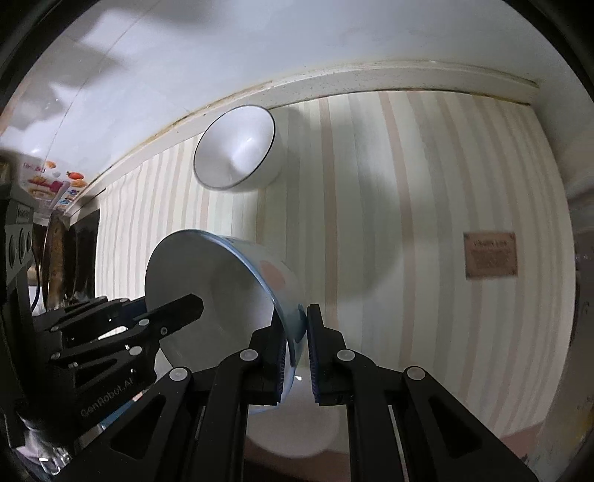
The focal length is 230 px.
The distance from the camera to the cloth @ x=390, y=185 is 21.2 cm.
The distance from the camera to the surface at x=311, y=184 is 24.2 cm.
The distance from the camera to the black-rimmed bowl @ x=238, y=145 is 28.2 cm.
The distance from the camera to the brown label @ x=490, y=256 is 16.8 cm.
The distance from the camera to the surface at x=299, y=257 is 24.0 cm.
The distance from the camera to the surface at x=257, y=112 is 23.4 cm.
